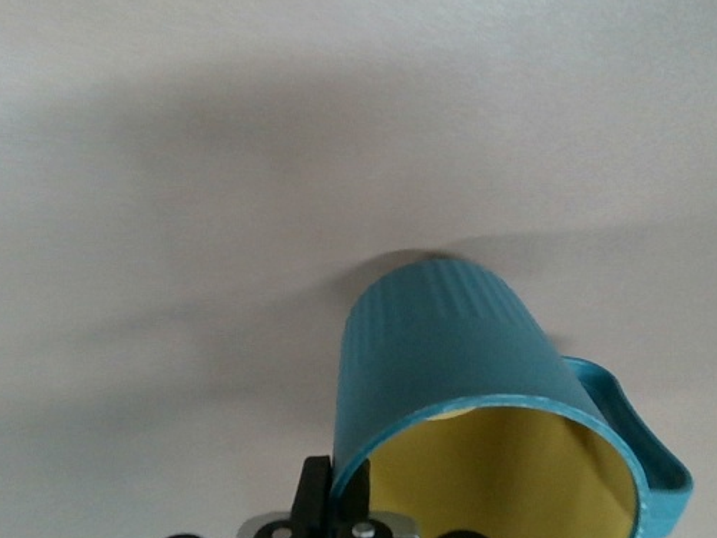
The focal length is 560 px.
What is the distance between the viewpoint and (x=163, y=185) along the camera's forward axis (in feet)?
0.710

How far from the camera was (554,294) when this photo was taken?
0.230 meters

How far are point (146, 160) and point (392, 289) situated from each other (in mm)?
106

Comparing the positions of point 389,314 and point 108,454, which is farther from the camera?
point 108,454

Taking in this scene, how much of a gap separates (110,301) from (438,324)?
15.0cm

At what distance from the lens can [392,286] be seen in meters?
0.198

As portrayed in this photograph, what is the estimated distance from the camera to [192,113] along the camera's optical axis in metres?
0.206

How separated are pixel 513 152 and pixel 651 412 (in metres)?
0.143

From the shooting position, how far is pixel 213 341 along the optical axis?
0.242m

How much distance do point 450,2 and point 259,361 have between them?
0.162 meters

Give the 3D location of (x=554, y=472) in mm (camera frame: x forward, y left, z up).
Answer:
(171, -62, -65)

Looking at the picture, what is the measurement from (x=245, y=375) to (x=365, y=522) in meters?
0.141

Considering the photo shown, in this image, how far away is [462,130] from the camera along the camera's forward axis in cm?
20.6

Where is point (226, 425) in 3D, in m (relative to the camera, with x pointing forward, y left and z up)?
(0.259, 0.062, -0.074)

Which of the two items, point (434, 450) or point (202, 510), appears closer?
point (434, 450)

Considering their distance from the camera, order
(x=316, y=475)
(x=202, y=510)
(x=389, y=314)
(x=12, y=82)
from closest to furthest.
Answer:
(x=316, y=475) < (x=389, y=314) < (x=12, y=82) < (x=202, y=510)

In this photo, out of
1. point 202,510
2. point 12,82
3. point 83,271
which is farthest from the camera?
point 202,510

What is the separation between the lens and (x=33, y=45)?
0.650 ft

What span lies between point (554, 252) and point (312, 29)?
0.413 feet

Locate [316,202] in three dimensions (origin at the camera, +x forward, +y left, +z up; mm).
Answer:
(218, 16, 26)

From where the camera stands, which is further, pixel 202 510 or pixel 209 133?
pixel 202 510

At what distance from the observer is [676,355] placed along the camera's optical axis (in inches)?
9.46

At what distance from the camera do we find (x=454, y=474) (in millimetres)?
196
